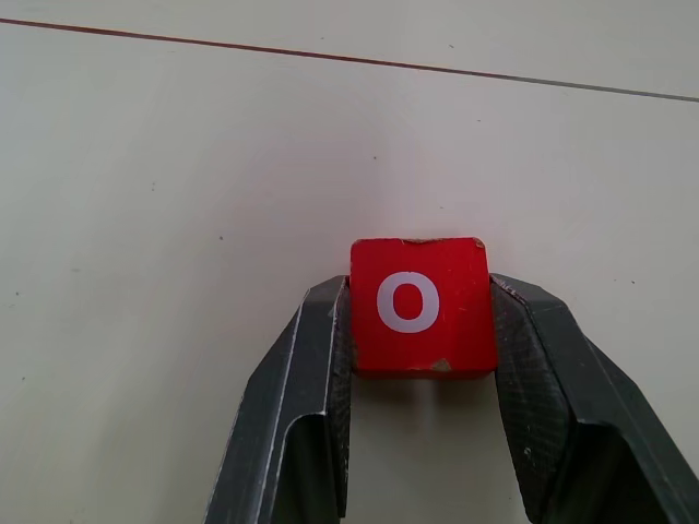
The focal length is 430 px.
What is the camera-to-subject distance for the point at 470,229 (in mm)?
104

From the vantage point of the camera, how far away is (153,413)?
93mm

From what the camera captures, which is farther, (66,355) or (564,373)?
(66,355)

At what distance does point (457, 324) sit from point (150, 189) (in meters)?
0.084

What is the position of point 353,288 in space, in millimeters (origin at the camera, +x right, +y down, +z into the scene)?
(2, 6, 100)

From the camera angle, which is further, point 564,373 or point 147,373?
point 147,373

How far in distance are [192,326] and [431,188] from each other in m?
0.068

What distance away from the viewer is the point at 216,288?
0.332 feet

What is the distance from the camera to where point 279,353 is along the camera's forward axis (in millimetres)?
72

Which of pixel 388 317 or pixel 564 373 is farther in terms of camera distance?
pixel 388 317

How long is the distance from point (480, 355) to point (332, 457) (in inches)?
1.59

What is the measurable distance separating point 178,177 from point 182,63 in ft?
0.140

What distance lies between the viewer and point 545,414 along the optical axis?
0.213 feet

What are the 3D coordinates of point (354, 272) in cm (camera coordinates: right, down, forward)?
(0.2, 0.2, 10.0)

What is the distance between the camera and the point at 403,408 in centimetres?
9.1

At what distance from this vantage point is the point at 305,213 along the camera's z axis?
4.22 inches

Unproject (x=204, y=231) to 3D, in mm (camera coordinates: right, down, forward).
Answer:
(-35, -7, 107)

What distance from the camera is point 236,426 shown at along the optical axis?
0.200 ft

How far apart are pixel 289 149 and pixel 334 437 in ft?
0.262

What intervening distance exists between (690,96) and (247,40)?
0.462 ft

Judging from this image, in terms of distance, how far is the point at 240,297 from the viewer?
100mm
